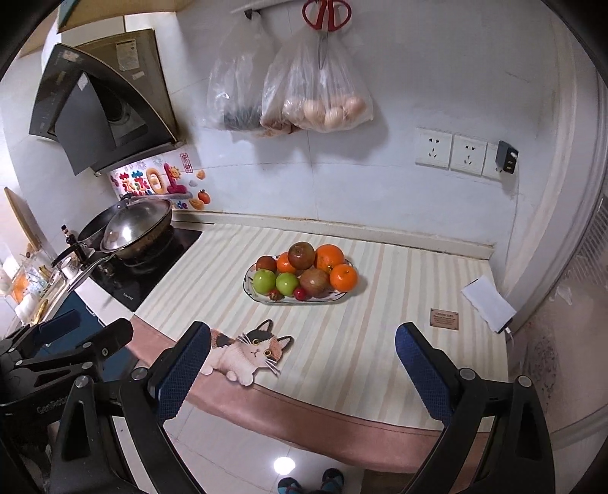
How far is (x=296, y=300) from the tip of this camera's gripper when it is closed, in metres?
0.409

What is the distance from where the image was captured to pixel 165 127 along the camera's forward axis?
1.708ft

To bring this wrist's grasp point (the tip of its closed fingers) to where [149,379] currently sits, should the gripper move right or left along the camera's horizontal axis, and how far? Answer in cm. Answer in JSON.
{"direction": "left", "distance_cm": 5.9}

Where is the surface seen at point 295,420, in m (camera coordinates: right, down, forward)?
(-0.012, 0.286, 0.342)

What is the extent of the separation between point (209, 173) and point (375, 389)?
777 mm

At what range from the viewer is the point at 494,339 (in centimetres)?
37.0

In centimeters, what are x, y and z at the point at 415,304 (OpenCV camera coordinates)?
(25.9, 10.7, 48.6)

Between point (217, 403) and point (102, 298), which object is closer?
point (217, 403)

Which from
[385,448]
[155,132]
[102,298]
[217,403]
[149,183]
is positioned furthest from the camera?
[149,183]

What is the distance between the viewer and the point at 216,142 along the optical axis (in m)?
0.622

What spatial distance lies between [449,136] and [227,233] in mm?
738

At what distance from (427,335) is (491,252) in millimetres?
354

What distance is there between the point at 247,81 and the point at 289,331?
0.536 m

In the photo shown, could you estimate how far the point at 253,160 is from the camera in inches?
24.85

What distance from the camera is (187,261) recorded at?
0.715 meters

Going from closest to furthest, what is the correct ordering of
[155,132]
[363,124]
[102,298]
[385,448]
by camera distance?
[385,448] < [363,124] < [155,132] < [102,298]

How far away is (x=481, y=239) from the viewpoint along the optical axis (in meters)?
0.521

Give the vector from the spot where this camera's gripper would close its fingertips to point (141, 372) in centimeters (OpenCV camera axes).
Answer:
(-6.5, 0.9, -6.1)

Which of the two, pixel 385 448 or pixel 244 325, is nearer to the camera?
pixel 385 448

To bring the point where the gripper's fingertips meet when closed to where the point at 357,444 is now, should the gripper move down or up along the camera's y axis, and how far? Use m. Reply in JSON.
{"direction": "down", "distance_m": 0.276}

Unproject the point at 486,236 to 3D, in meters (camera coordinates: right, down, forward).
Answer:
(0.518, -0.061, 0.505)

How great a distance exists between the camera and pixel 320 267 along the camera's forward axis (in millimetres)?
537

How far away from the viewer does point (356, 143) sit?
0.499 metres

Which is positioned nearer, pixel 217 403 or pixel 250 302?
pixel 217 403

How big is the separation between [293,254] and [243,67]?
427mm

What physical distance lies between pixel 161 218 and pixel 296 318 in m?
0.543

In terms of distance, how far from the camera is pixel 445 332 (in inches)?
16.49
